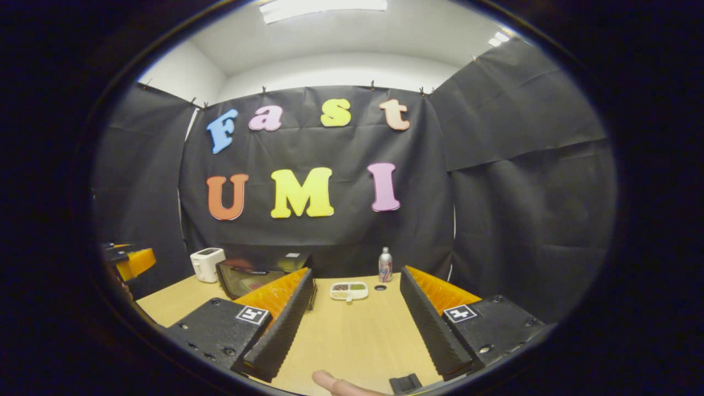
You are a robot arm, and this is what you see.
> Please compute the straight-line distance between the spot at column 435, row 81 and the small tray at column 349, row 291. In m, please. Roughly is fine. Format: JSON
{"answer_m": 1.83}
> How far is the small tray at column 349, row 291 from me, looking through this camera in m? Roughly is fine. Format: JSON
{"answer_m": 0.65}
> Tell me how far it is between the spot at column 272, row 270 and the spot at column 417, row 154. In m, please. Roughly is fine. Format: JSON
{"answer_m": 0.98}
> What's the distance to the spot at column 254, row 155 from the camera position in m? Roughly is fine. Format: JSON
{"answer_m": 0.88}
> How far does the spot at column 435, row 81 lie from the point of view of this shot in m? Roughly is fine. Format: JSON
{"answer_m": 1.08}
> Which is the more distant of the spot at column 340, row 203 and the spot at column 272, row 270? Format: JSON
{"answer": "spot at column 340, row 203"}
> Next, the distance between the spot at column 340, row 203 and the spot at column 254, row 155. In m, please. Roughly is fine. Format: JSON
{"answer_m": 0.59}
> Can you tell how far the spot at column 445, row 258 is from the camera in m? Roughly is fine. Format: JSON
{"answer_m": 0.92}
